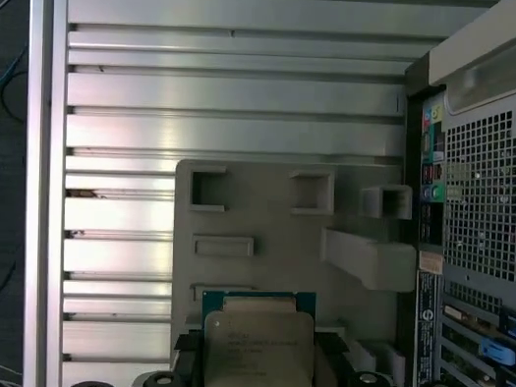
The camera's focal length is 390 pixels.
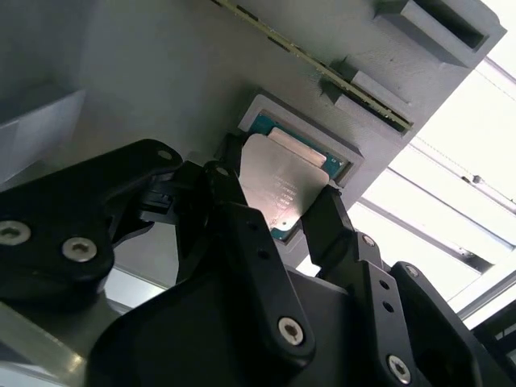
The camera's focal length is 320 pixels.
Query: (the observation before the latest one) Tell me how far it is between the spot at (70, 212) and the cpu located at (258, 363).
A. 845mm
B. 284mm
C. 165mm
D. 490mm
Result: B
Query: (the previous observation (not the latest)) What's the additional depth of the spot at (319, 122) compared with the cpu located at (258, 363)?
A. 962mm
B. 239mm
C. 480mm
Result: B
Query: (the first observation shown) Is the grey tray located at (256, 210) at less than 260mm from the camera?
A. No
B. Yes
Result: A
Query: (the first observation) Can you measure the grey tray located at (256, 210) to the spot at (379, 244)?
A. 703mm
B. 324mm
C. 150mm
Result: C
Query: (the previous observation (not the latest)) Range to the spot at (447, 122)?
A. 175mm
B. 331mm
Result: B
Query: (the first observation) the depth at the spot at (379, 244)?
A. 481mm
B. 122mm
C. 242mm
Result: C
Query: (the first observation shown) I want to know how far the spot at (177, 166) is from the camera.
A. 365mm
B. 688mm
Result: A
